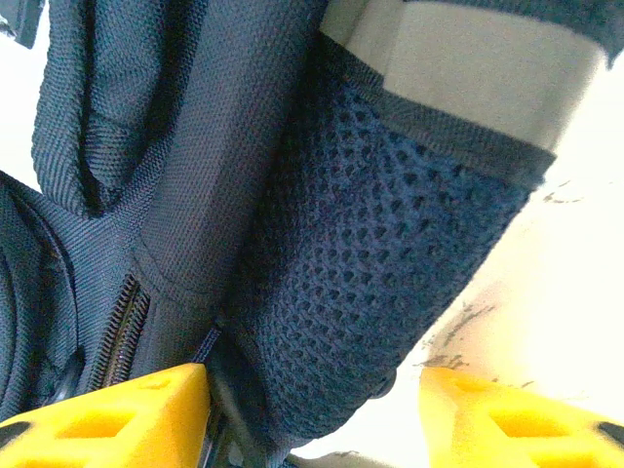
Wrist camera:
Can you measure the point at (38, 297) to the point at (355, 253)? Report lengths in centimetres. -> 9.5 centimetres
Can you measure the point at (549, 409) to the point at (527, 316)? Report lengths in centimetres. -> 2.0 centimetres
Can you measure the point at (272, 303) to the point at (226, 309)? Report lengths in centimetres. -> 1.9 centimetres
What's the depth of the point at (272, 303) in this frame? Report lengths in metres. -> 0.079 metres
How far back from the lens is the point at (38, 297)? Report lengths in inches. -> 4.1 inches
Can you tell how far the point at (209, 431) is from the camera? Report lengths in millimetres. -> 90 millimetres
